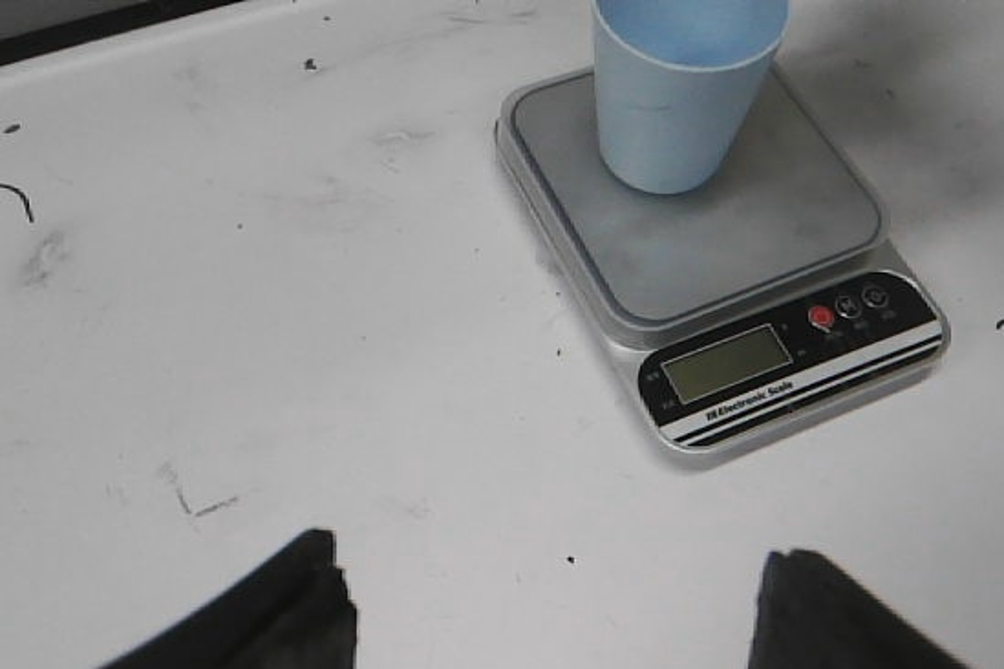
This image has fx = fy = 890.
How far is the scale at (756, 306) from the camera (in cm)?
42.1
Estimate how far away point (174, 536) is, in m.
0.353
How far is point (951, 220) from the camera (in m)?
0.454
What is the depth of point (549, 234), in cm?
40.7
